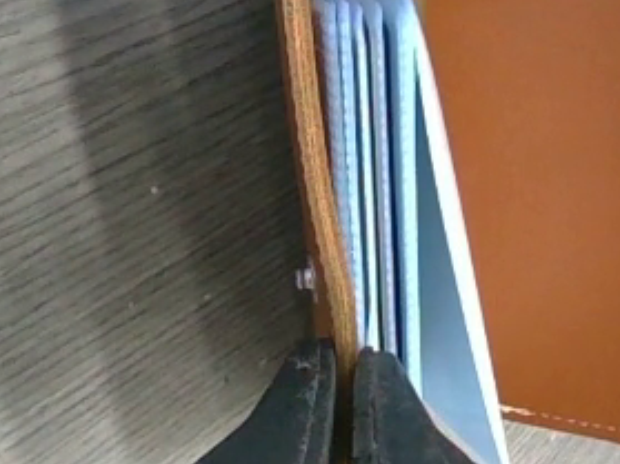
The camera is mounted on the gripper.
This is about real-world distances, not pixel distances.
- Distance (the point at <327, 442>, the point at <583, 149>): 9 centimetres
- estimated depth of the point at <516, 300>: 19 centimetres
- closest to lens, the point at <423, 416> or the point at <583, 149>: The point at <423, 416>
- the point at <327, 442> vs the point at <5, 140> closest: The point at <327, 442>
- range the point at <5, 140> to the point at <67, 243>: 2 centimetres
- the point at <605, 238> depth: 18 centimetres
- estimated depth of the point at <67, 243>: 16 centimetres
